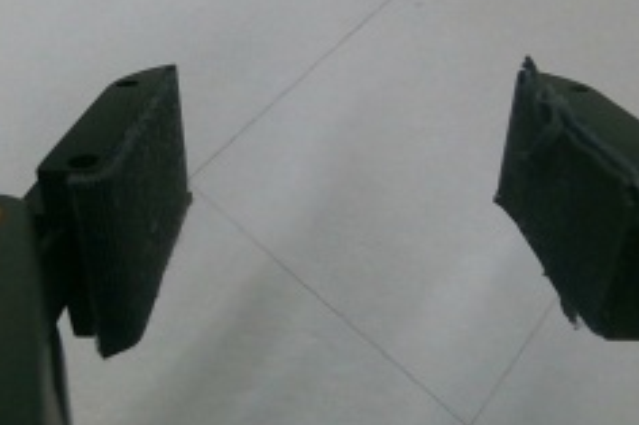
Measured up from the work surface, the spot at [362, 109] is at 0 in.
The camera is 6 in above the work surface.
